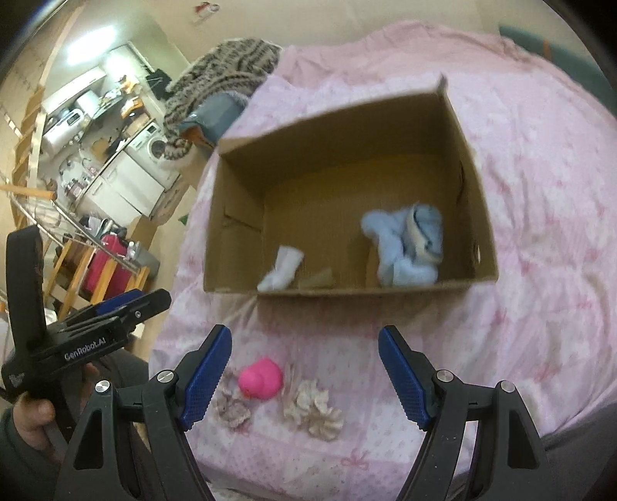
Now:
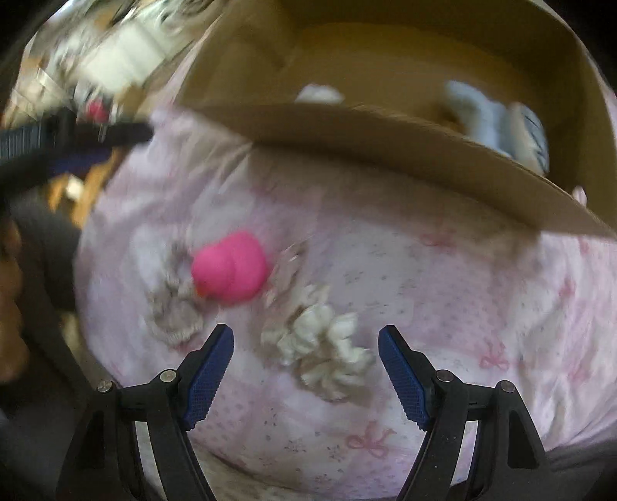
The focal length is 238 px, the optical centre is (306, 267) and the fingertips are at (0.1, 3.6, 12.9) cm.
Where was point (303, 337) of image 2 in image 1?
[302, 407]
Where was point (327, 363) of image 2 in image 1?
[319, 418]
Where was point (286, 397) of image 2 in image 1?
[303, 443]
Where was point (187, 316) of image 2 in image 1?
[240, 410]
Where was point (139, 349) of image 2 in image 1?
[210, 435]
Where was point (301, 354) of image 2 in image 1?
[305, 417]
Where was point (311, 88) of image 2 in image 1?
[281, 251]
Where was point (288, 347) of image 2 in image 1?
[297, 414]
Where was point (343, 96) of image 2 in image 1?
[303, 254]
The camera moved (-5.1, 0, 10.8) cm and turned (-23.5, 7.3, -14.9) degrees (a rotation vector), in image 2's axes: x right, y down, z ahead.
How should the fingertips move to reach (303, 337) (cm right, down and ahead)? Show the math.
In image 1: (302, 407)
Lens distortion: too large to triangulate
Depth ≈ 11.5 cm
Right of the camera = (x - centre x) × depth / focal length = (303 - 306) × 11.5 / 238 = -0.1 cm
Down from the camera = (y - centre y) × depth / focal length = (337 - 267) × 11.5 / 238 = 3.4 cm
Offset = (right, down, depth) - fingertips = (-0.1, 3.4, 11.5) - (0.1, 3.6, 12.9) = (-0.2, -0.2, -1.4) cm
If I closed now, would that point be between the fingertips? yes
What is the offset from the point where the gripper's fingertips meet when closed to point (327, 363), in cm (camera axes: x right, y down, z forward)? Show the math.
In image 1: (319, 418)
Lens distortion: too large to triangulate
Depth ≈ 11.5 cm
Right of the camera ≈ 1.1 cm
Down from the camera ≈ 4.9 cm
Offset = (right, down, depth) - fingertips = (1.1, 4.9, 11.5) - (0.1, 3.6, 12.9) = (1.0, 1.3, -1.4) cm
If I closed now, would that point be between the fingertips? yes
